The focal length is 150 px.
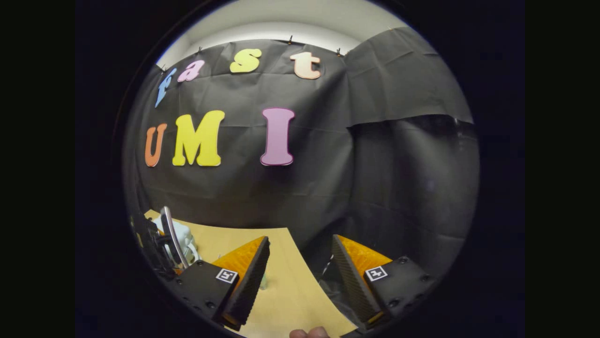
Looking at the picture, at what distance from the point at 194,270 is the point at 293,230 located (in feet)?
2.576

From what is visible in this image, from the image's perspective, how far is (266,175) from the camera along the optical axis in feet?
2.370

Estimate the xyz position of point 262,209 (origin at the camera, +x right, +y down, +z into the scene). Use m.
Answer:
(-0.184, 0.145, 0.744)

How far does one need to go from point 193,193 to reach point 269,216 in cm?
41.8

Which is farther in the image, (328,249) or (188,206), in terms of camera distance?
(328,249)

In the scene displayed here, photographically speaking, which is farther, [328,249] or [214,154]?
[328,249]

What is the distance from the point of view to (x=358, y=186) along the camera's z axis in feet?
2.597

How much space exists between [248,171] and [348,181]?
1.791ft

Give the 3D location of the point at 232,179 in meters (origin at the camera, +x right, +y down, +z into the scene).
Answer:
(-0.314, -0.020, 0.681)

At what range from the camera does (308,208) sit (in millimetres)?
812

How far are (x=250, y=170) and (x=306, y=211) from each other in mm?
374

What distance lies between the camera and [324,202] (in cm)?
83.1

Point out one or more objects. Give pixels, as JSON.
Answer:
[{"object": "suitcase", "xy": [186, 239]}]

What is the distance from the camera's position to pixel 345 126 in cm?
79.5

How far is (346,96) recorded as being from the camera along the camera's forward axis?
0.768 m

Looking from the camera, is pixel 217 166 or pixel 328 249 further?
pixel 328 249

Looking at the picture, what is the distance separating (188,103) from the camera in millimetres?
549

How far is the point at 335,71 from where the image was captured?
710 millimetres
